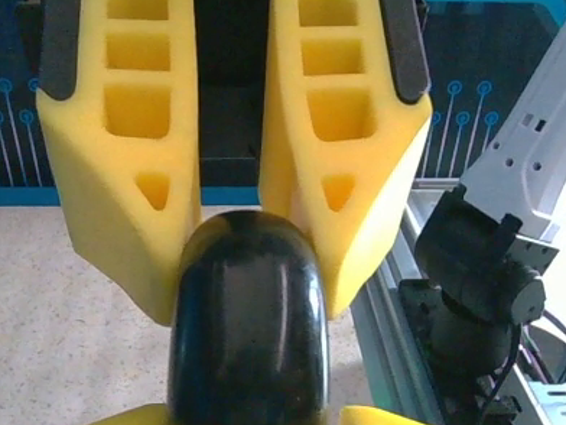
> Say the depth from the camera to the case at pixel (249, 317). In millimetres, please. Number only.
69
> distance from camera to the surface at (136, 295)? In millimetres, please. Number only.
91
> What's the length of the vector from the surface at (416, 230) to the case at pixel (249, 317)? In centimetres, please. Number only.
60.1
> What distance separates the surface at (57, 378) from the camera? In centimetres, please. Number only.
44.4
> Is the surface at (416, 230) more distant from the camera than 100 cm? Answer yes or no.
No.
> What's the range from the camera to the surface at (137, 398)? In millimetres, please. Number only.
432
